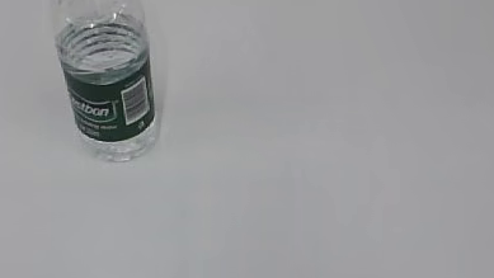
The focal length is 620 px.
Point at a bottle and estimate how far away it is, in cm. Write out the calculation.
Location: (104, 46)
Edges: (56, 47), (147, 35)
Span in pixels = √((147 - 56)² + (47 - 35)²) = 92 px
Physical span ≈ 5.7 cm
Distance = focal length · physical span / span in pixels = 620 · 5.7 / 92 = 38.4 cm
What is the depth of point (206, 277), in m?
0.389
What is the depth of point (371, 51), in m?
0.519
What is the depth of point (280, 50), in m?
0.526
